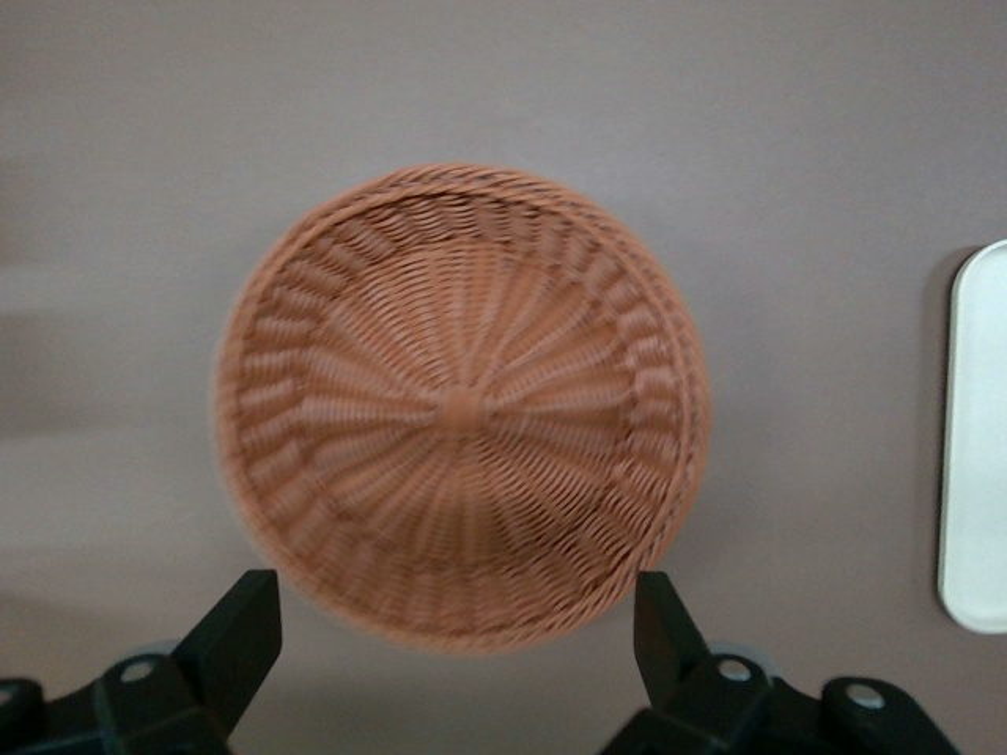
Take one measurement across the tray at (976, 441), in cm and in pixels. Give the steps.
True size ≈ 25.5 cm
Edges: (970, 257), (970, 629)
Size in the image = 629 - 257 = 372 px
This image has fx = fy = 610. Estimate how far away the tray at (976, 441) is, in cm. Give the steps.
Distance = focal length * true size / size in the image = 610 * 25.5 / 372 = 41.8 cm
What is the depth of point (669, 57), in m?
0.382
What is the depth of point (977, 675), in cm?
43.2
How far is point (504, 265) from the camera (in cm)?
39.0
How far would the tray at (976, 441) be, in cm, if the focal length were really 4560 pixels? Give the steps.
Distance = focal length * true size / size in the image = 4560 * 25.5 / 372 = 312.6 cm
